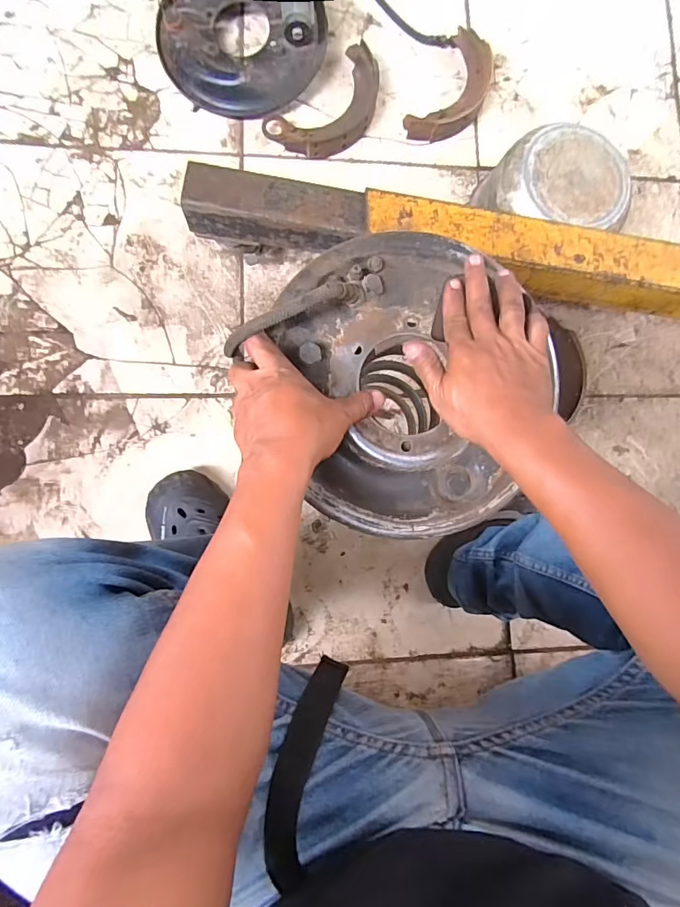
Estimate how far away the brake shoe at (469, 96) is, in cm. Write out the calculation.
Edges: (476, 33), (413, 140)
True size across the line of sight ≈ 21.5 cm
Size in pixels = sqrt((476 - 413)^2 + (140 - 33)^2) = 124 px
Focal length ≈ 450 px
Distance from the camera = focal length * true size / size in pixels = 450 * 21.5 / 124 = 78.0 cm
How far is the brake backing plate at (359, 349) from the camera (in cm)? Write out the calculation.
Edges: (348, 239), (407, 538)
True size across the line of sight ≈ 26.7 cm
Size in pixels = sqrt((407 - 348)^2 + (538 - 239)^2) = 305 px
Distance from the camera = focal length * true size / size in pixels = 450 * 26.7 / 305 = 39.4 cm
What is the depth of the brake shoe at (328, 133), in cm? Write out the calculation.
Edges: (267, 139), (370, 50)
True size across the line of sight ≈ 22.4 cm
Size in pixels = sqrt((370 - 267)^2 + (139 - 50)^2) = 136 px
Distance from the camera = focal length * true size / size in pixels = 450 * 22.4 / 136 = 74.1 cm
